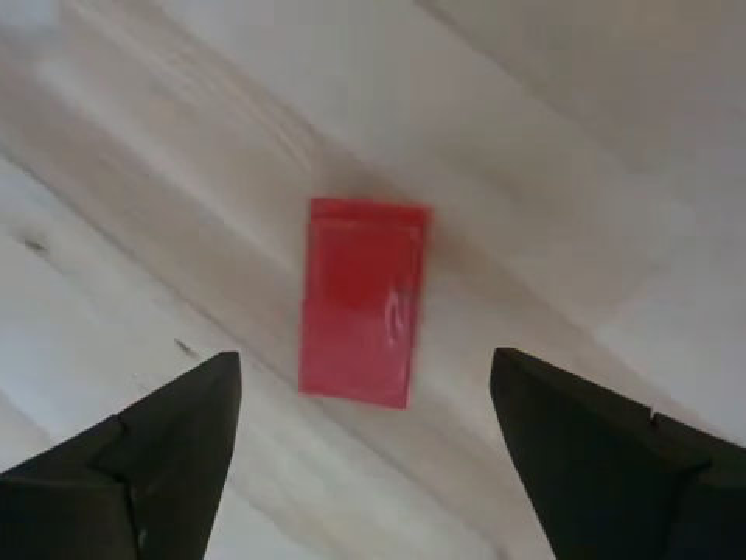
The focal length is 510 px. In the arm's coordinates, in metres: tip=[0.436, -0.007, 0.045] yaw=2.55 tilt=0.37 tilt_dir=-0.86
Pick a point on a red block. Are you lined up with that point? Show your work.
Red block: at (366, 234)
Spot straight below the gripper: (410, 318)
Offset right in the picture ~ -0.014 m
Offset up in the picture ~ 0.024 m
Picture right, in the arm's axes = (cos(yaw), sin(yaw)) = (cos(2.55), sin(2.55)) = (-0.830, 0.558)
Picture up, in the arm's axes = (-sin(yaw), cos(yaw)) = (-0.558, -0.830)
Move = offset right * picture right + offset up * picture up = -0.014 * (-0.830, 0.558) + 0.024 * (-0.558, -0.830) = (-0.002, -0.028) m
Goal = tip + move = (0.436, -0.007) + (-0.002, -0.028) = (0.434, -0.035) m
Length of the move = sqrt((-0.002)**2 + (-0.028)**2) = 0.028 m
Lined up (within 0.02 m)? 0.028 >= 0.02, so no
